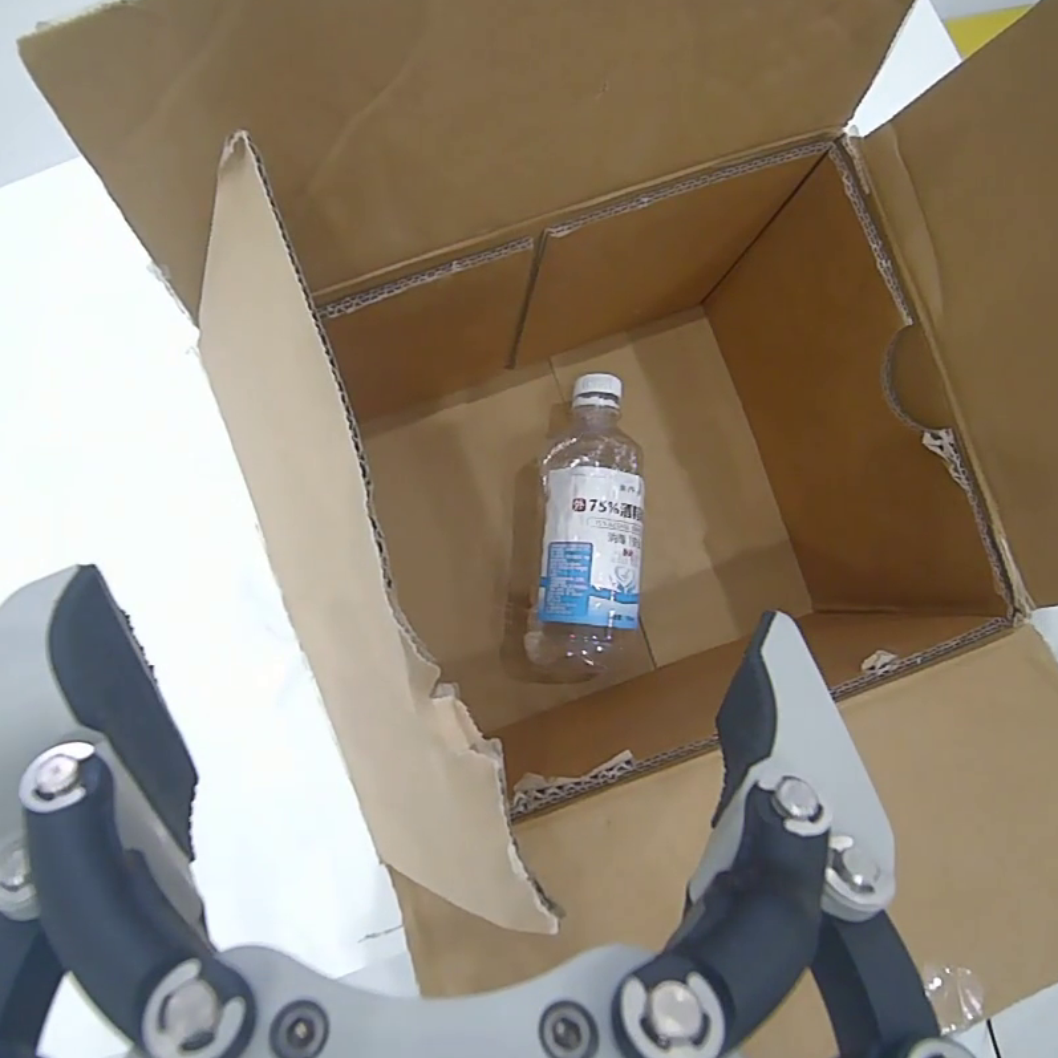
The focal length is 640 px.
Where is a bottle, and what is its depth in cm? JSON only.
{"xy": [586, 611], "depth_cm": 35.4}
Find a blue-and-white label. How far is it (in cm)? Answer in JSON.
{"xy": [591, 543], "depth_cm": 35.7}
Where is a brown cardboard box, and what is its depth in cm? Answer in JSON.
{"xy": [544, 125], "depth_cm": 22.7}
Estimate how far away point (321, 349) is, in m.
0.156
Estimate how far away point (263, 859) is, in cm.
41.8
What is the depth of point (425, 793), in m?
0.186
